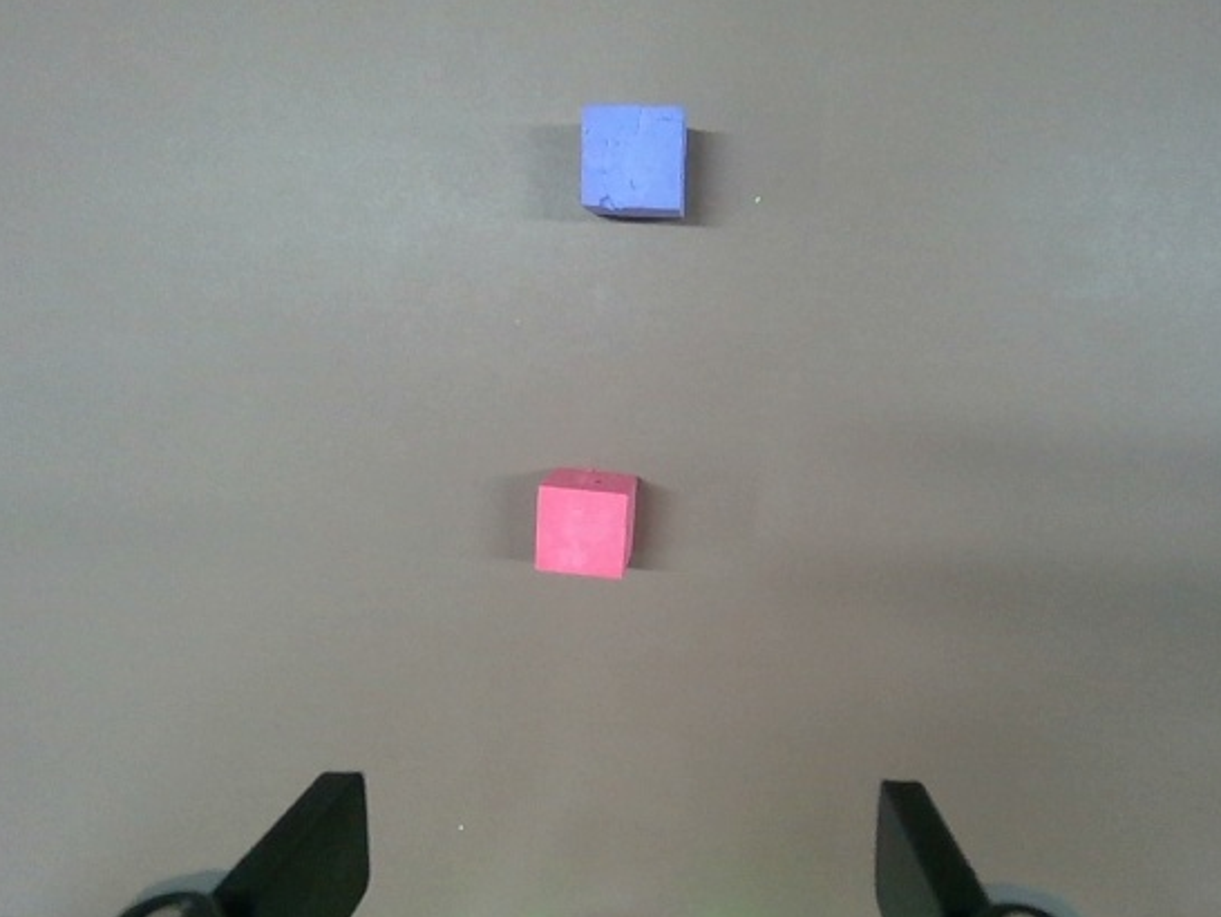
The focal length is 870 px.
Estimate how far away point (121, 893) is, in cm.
71.8
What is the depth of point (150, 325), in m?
0.613
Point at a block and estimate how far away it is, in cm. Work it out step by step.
Position in the image: (633, 144)
Endpoints: (633, 104), (633, 218)
Span in the image = 218 - 104 = 114 px
True span ≈ 6.5 cm
Distance from the camera = focal length * true span / span in the image = 870 * 6.5 / 114 = 49.6 cm
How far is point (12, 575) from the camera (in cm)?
65.9
